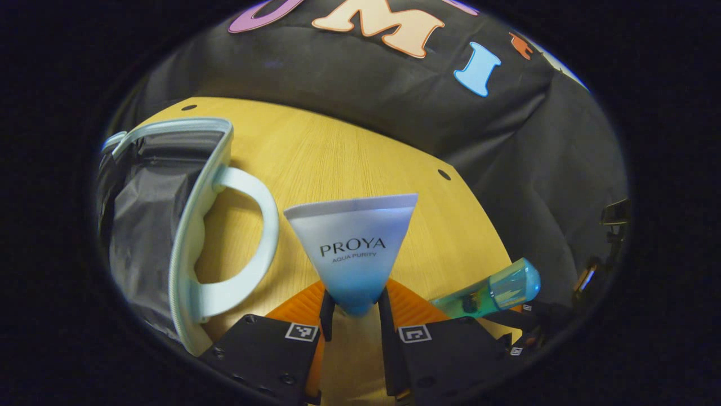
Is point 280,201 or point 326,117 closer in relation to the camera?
point 280,201

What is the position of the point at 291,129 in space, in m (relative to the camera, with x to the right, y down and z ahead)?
(-0.155, -0.196, 0.356)

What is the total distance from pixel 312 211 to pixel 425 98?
569 millimetres

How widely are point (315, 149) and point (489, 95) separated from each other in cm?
64.5

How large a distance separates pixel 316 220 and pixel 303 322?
6.5 cm

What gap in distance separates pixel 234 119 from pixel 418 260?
504mm

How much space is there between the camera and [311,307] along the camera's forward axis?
0.092m

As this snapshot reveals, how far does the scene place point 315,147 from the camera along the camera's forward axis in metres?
0.334

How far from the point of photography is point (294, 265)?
6.15 inches

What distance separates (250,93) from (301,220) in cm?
61.7

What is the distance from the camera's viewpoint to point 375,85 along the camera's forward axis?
41.0 centimetres

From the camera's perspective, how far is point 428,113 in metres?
0.482

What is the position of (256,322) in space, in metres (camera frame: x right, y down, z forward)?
(-0.052, 0.067, 0.061)

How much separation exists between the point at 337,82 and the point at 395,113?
208 millimetres

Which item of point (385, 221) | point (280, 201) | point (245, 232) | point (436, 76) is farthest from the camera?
point (436, 76)

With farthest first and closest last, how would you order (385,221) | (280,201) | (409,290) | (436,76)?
(436,76) > (280,201) > (409,290) > (385,221)

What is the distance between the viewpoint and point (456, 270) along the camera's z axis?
237mm

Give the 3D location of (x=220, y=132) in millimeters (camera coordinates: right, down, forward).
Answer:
(-180, -107, 163)

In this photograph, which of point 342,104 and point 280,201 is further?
point 342,104

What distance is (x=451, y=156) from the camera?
629mm

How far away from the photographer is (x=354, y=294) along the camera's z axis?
0.101 m

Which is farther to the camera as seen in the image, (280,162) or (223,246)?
(280,162)

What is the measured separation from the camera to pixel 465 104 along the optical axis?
44.2cm
